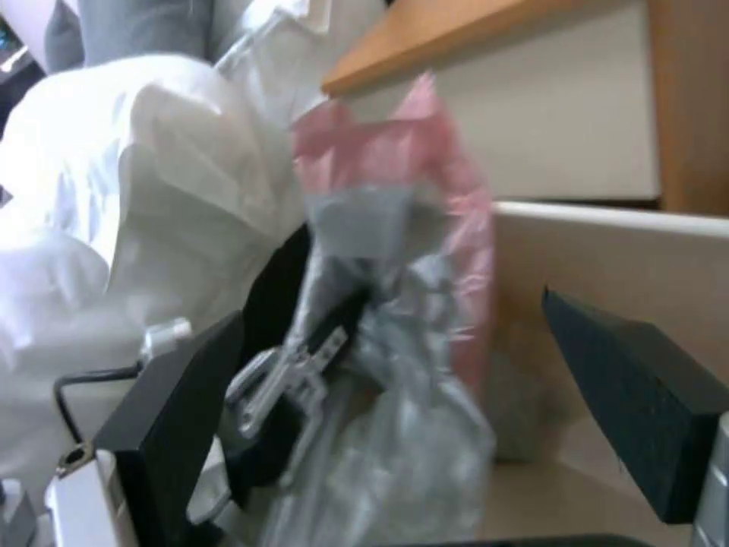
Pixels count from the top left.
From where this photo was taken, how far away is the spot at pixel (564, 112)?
0.334 m
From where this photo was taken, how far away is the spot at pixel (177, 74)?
0.411 m
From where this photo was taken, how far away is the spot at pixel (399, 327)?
0.214 m
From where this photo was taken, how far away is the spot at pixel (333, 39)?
0.608 m
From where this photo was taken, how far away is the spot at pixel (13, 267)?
0.354 m
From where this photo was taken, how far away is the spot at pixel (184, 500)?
0.086 m
